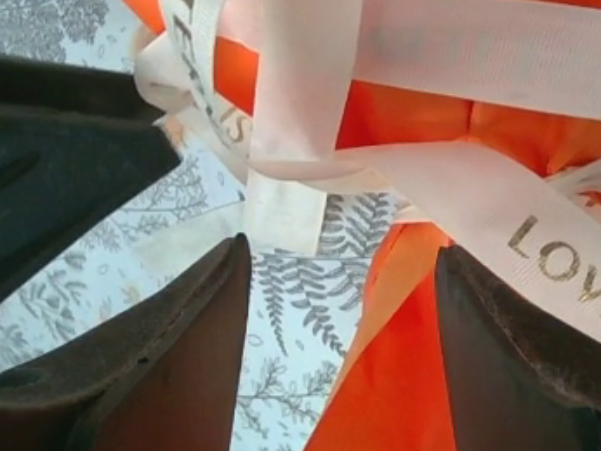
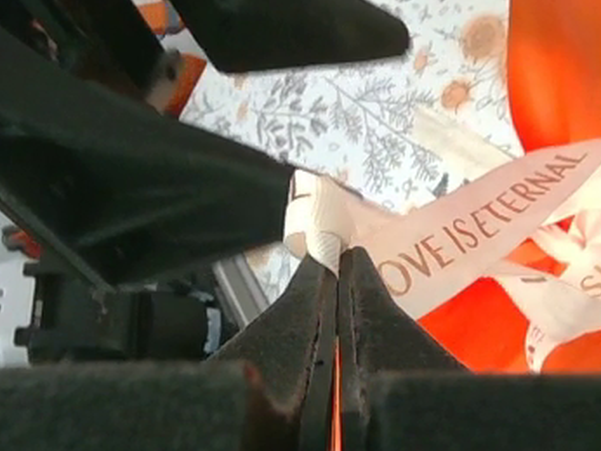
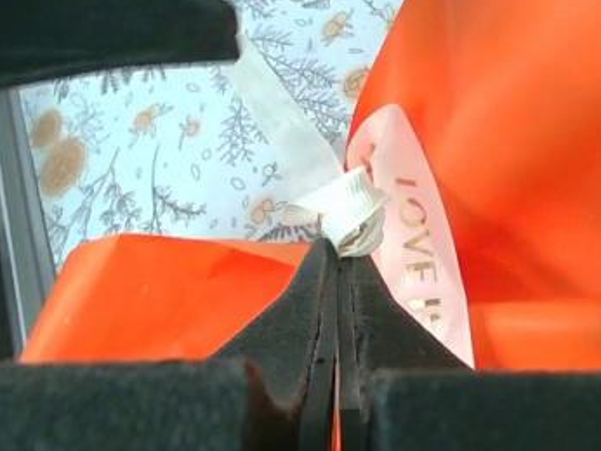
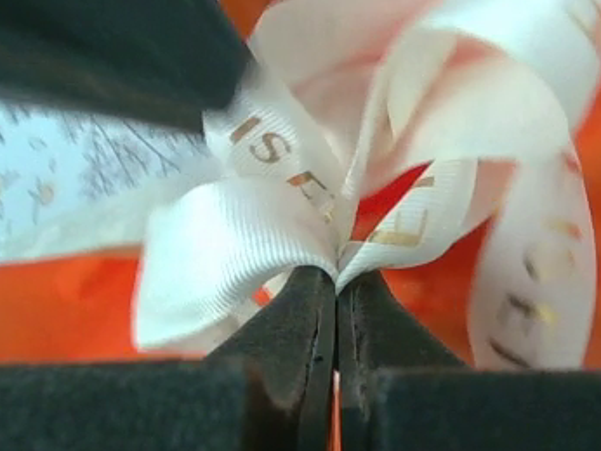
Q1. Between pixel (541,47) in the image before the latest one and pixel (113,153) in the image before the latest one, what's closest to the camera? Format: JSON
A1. {"answer": "pixel (541,47) in the image before the latest one"}

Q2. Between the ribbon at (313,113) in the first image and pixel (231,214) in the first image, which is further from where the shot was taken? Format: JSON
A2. {"answer": "pixel (231,214) in the first image"}

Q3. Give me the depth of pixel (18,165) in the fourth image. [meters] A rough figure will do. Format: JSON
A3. {"answer_m": 0.33}

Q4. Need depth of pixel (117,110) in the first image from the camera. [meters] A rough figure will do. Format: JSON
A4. {"answer_m": 0.22}

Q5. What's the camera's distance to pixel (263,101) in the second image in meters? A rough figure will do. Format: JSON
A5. {"answer_m": 0.60}

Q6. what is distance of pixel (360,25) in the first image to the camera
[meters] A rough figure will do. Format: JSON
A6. {"answer_m": 0.15}

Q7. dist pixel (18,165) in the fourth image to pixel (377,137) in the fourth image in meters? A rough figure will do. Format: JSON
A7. {"answer_m": 0.25}

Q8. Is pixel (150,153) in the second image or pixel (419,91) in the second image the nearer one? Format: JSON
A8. {"answer": "pixel (150,153) in the second image"}

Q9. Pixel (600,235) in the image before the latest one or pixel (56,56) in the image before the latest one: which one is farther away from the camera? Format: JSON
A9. {"answer": "pixel (600,235) in the image before the latest one"}

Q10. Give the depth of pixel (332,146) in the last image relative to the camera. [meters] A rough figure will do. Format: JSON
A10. {"answer_m": 0.13}

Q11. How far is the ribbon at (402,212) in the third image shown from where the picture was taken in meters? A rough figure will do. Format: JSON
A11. {"answer_m": 0.21}

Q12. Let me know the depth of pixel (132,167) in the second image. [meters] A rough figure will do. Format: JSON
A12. {"answer_m": 0.18}

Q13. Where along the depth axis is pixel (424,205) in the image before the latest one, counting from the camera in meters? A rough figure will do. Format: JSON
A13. {"answer_m": 0.21}

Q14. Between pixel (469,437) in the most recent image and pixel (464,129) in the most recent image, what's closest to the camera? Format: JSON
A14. {"answer": "pixel (469,437) in the most recent image"}

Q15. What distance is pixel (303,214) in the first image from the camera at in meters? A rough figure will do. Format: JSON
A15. {"answer_m": 0.21}

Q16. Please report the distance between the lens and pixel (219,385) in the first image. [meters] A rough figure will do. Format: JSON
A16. {"answer_m": 0.12}

